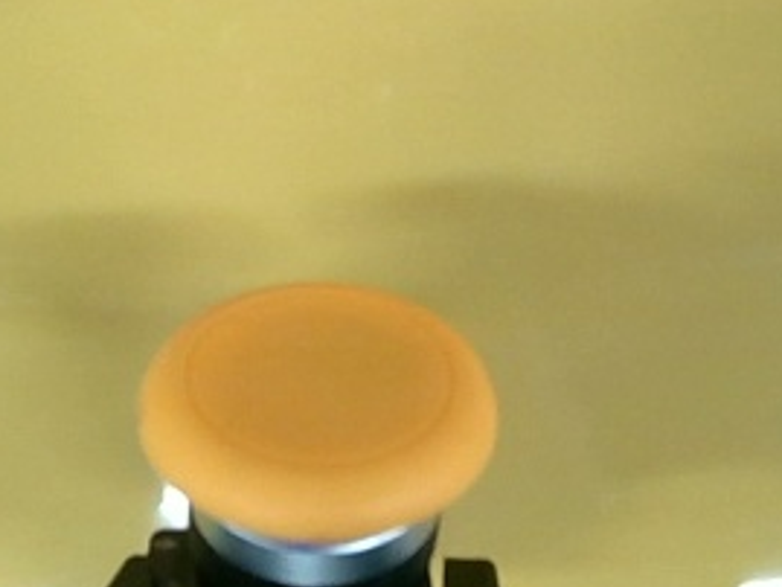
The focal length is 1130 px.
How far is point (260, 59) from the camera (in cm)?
16.7
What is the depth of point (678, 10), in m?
0.17
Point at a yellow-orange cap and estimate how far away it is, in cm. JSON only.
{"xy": [318, 414], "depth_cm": 12.6}
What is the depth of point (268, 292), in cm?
14.2
